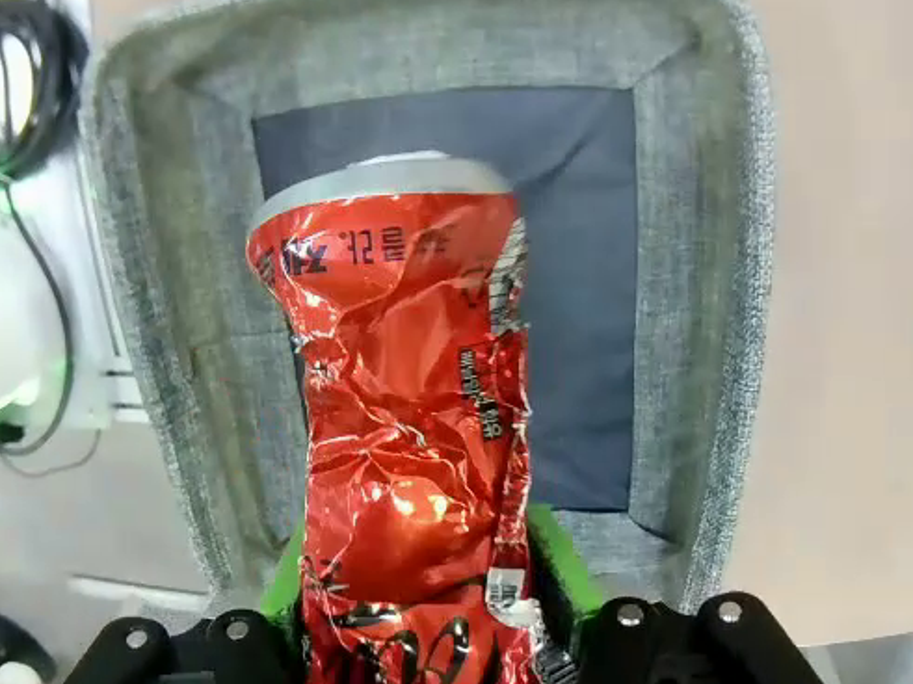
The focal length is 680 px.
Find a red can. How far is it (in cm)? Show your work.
Pixel: (406, 497)
Endpoints: (307, 482), (528, 470)
Span in the image = √((528 − 307)² + (482 − 470)²) = 221 px
Physical span ≈ 4.1 cm
Distance from the camera = focal length × physical span ÷ span in the image = 680 × 4.1 ÷ 221 = 12.6 cm
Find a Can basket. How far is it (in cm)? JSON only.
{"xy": [711, 145], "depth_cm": 22.1}
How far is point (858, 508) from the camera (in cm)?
31.0
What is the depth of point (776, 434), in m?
0.302
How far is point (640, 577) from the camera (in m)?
0.315
